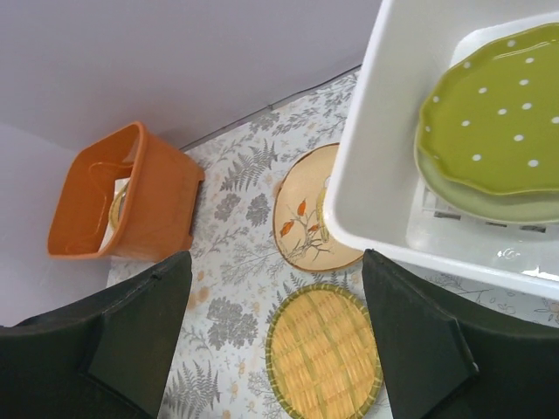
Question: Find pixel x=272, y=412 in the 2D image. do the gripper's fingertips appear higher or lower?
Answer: higher

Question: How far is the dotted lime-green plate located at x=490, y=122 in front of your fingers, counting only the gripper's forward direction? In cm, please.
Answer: 21.3

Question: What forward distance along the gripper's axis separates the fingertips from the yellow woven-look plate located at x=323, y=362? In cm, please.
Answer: 5.8

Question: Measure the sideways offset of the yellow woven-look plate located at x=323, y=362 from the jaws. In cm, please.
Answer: right: 5.9

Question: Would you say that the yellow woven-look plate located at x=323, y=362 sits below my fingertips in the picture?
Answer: yes

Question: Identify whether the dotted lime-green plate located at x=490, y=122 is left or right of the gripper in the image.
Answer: right

